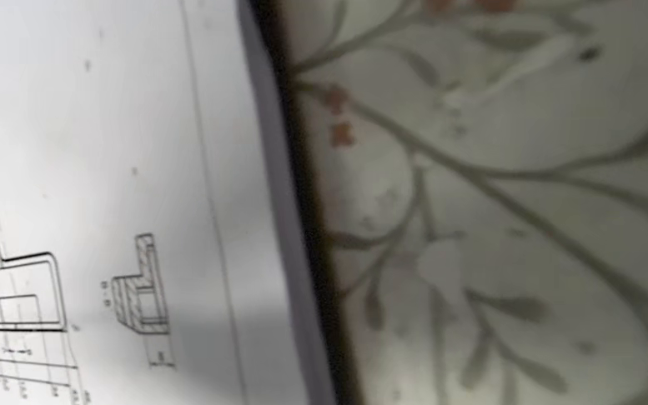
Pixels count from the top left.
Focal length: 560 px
the point at x=133, y=267 depth (from camera)	10.8cm.
the point at x=230, y=364 depth estimate	9.9cm.
direct distance the point at x=541, y=252–the point at x=496, y=159	1.3cm.
the point at x=541, y=252 z-depth	8.4cm.
depth to the point at x=564, y=37	8.1cm.
estimated depth of the point at x=414, y=339	9.2cm.
